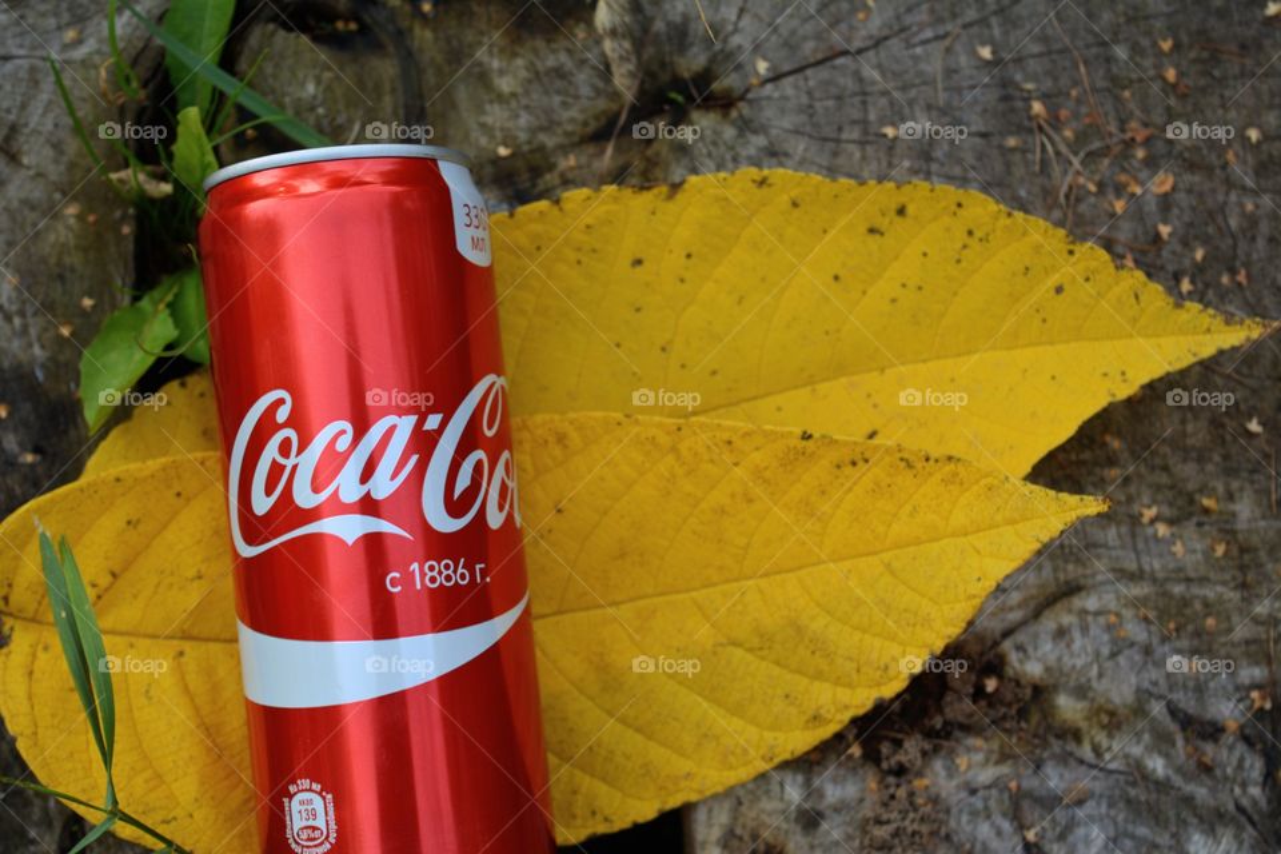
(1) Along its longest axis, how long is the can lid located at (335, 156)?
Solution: 2.0 inches.
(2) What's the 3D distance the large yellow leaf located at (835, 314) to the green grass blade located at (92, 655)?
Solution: 6.8 inches.
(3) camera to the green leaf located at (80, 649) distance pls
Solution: 13.9 inches.
